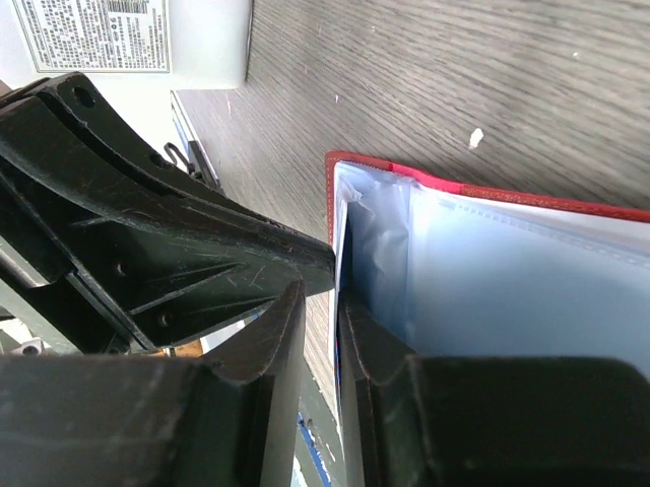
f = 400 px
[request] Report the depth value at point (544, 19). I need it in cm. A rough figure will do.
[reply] approximately 8cm
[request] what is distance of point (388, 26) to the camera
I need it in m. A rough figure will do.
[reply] approximately 0.13m
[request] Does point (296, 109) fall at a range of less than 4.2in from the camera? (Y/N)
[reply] N
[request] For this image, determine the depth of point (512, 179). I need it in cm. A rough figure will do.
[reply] approximately 10cm
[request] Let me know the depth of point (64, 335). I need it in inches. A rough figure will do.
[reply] approximately 6in
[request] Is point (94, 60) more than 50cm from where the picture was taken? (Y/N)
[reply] N
